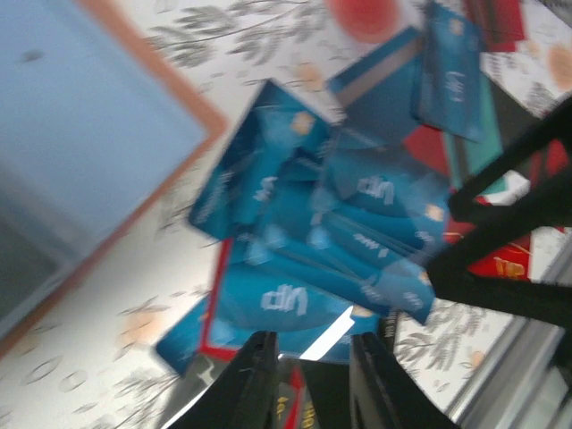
Which has the larger depth value, the surface at (x=552, y=284) or the surface at (x=321, y=138)?
Options: the surface at (x=552, y=284) | the surface at (x=321, y=138)
Answer:
the surface at (x=321, y=138)
Of the surface at (x=465, y=327) and the surface at (x=92, y=137), is the latter farther from the camera?
Options: No | Yes
Answer:
No
From where this photo was taken, how far away is the surface at (x=37, y=352)?
Options: 146 millimeters | 210 millimeters
Answer:
146 millimeters
Depth of the surface at (x=196, y=119) from the viewer?
Options: 57 millimeters | 301 millimeters | 99 millimeters | 173 millimeters
Answer:
173 millimeters
Camera-to-surface at (x=205, y=247) range?
Options: 118 millimeters | 175 millimeters | 261 millimeters | 79 millimeters
Answer:
175 millimeters
Length of the straight line joining the surface at (x=205, y=247) and the surface at (x=37, y=352)?
Options: 294 millimeters | 72 millimeters | 595 millimeters | 145 millimeters
Answer:
72 millimeters
